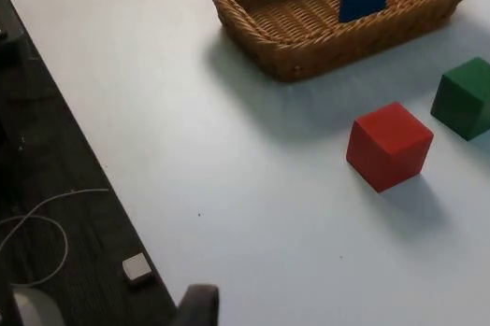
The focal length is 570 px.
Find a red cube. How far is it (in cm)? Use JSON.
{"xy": [390, 142], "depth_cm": 48.3}
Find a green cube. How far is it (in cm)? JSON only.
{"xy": [473, 96], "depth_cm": 52.6}
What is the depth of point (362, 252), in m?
0.467
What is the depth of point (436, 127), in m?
0.567
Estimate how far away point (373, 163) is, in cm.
49.8
